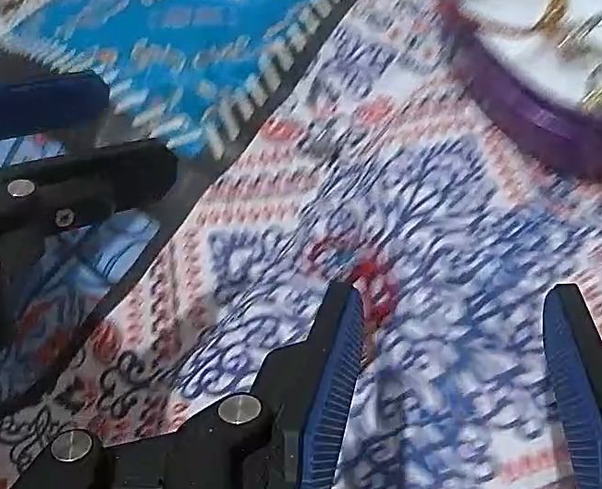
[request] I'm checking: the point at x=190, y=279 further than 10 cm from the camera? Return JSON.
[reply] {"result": true}
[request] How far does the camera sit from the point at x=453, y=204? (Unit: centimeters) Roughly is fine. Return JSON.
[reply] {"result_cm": 18}
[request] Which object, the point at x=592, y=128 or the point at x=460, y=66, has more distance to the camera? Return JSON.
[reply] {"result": "point at x=460, y=66"}
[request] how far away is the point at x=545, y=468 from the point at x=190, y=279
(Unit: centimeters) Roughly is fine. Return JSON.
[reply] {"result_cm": 13}
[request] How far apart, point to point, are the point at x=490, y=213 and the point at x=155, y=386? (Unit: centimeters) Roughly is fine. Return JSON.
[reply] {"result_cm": 12}
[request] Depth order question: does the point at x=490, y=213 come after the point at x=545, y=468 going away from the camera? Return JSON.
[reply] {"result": true}
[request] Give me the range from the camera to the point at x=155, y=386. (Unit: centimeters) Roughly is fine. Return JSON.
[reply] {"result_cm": 18}
